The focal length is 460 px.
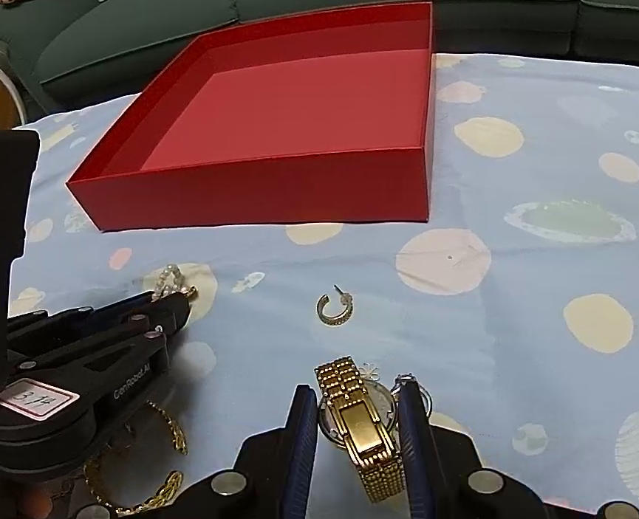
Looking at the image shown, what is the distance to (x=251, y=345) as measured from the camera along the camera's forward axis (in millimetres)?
217

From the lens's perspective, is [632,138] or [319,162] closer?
[319,162]

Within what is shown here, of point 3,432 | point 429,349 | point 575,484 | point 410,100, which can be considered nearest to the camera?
point 3,432

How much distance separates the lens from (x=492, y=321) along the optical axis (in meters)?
0.19

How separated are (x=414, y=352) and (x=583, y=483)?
0.09 metres

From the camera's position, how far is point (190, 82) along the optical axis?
41.5 centimetres

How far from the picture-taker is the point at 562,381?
16.5cm

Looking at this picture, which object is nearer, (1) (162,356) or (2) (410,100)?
(1) (162,356)

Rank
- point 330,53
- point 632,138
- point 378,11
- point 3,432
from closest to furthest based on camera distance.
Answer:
point 3,432 < point 632,138 < point 378,11 < point 330,53

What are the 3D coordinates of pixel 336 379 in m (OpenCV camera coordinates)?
(0.005, 0.037, 0.136)

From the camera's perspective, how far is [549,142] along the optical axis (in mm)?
265

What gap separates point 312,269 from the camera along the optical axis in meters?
0.24

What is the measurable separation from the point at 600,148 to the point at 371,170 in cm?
16.3

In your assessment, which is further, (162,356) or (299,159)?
(299,159)

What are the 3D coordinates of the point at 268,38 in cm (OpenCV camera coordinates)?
(-5.3, -21.9, 41.4)

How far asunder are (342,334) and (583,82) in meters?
0.29

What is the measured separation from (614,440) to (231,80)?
0.44 meters

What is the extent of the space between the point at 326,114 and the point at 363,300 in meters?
0.18

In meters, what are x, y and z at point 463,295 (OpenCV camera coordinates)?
(0.068, 0.017, 0.207)

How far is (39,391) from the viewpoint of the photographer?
0.12 meters

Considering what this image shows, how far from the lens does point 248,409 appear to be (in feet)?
0.64

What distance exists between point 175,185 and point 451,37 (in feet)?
2.54

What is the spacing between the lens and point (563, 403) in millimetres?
159
